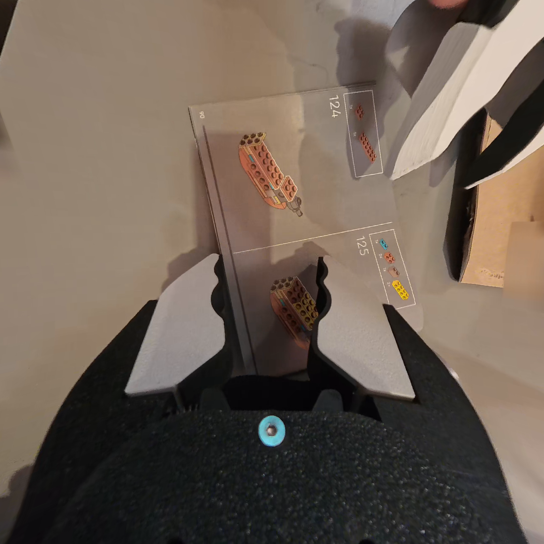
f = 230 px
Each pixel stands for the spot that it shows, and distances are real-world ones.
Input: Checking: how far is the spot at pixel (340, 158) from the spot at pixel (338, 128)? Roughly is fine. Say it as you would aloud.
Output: two centimetres
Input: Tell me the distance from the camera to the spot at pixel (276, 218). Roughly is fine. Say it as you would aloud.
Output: fifteen centimetres
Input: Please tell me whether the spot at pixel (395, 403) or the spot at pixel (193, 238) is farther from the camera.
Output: the spot at pixel (193, 238)
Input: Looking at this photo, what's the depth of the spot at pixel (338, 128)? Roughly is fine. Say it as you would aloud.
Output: sixteen centimetres
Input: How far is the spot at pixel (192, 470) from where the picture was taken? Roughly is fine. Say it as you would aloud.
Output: four centimetres
